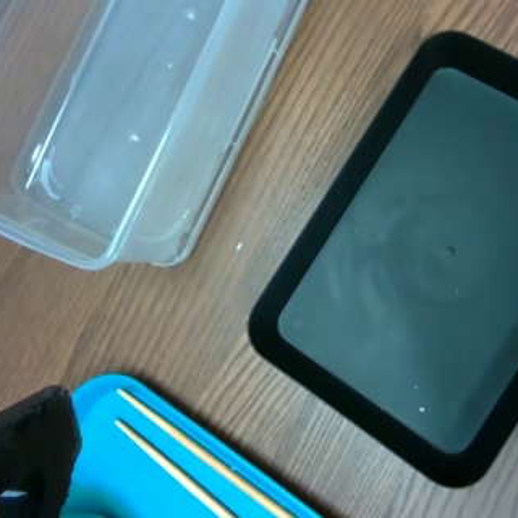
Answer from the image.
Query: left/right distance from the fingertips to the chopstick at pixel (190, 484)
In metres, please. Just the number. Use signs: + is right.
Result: -0.104
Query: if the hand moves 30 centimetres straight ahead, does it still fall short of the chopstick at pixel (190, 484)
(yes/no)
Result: No.
